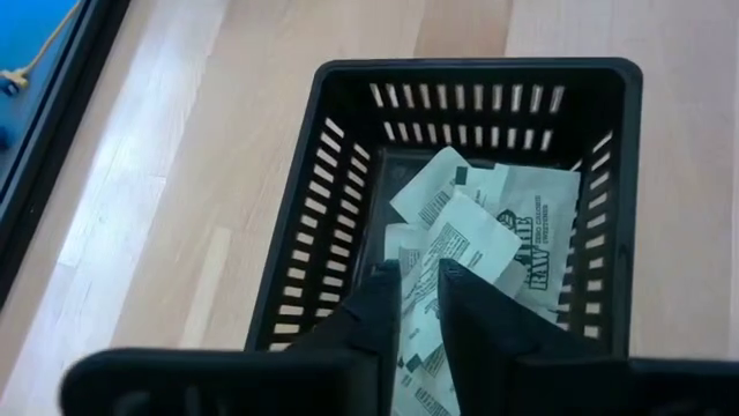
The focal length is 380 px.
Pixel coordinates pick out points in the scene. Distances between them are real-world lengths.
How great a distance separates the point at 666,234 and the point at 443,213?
9.1 cm

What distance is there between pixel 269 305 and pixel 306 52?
0.547ft

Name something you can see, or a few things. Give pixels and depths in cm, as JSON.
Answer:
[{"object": "black bin", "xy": [335, 208], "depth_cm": 16.4}]

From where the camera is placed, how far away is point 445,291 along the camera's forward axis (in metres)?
0.09

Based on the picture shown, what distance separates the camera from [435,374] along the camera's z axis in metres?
0.14

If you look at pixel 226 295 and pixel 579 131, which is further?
pixel 226 295

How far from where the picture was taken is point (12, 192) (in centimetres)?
24.3

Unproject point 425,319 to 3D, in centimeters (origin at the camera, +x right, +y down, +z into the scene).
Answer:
(2.1, 4.3, 15.0)

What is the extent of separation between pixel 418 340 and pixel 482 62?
10.8cm

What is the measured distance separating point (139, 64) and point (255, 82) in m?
0.11

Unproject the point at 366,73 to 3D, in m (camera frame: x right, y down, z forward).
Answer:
(-0.003, -0.055, 0.148)

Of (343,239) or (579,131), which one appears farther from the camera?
(343,239)

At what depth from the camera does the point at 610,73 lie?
0.12 meters

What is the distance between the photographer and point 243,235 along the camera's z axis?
0.675 ft

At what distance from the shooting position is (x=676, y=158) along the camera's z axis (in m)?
0.16

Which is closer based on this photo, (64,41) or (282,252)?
(282,252)

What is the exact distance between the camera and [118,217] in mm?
235

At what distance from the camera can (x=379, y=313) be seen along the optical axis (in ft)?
0.23
